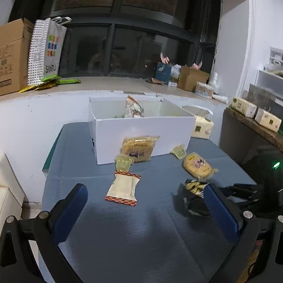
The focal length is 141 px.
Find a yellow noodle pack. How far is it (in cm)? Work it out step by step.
Location: (139, 148)
Edges: (120, 151), (154, 147)
Size in the image = sqrt((154 - 120)**2 + (151 - 147)**2) = 34 px
Physical size ~ 8.1 cm
Distance from the camera = focal length * physical size / size in the image = 141 * 8.1 / 34 = 33.6 cm
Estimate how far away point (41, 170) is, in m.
0.562
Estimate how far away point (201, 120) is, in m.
0.518
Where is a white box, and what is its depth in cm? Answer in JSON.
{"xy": [142, 127], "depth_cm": 32.9}
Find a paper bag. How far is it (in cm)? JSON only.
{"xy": [46, 49], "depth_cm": 48.8}
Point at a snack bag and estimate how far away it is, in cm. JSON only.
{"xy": [134, 107], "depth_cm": 40.0}
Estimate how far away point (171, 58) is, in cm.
102.4
